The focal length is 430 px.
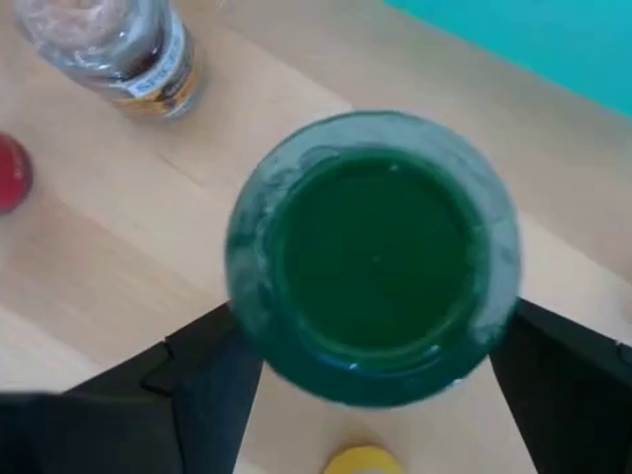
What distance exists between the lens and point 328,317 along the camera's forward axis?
0.06m

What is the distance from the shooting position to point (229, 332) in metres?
0.08

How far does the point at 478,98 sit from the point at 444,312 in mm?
133

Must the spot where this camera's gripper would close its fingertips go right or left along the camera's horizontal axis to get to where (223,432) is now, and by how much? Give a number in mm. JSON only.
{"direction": "left", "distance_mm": 33}

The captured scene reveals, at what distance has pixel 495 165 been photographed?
16.7cm

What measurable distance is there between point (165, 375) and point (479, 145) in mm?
147

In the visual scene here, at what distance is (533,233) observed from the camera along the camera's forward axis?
6.54 inches

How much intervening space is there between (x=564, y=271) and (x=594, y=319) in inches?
0.89

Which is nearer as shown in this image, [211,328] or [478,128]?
[211,328]

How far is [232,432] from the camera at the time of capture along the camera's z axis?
0.08 metres

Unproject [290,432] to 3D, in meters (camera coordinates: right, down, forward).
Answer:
(-0.010, 0.077, 0.170)

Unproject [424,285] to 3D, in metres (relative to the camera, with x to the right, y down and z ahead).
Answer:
(0.016, 0.007, 0.063)

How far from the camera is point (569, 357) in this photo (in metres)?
0.07

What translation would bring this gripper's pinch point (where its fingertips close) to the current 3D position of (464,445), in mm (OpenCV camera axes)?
(43, 65, 58)

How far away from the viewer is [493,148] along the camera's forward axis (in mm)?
167

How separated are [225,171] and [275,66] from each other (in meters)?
0.05

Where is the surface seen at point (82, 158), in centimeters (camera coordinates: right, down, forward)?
(-9.3, -3.1, 17.6)

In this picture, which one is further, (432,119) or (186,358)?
(432,119)

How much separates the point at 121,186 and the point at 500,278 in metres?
0.16

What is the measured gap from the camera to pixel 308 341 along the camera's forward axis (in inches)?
2.55

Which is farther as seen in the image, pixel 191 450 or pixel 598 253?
pixel 598 253

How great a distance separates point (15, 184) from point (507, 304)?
0.18 m

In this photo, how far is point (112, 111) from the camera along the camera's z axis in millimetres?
175

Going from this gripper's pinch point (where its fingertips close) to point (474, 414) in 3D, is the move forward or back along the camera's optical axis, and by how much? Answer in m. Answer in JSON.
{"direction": "forward", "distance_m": 0.058}

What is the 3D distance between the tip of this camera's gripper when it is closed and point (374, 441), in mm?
88
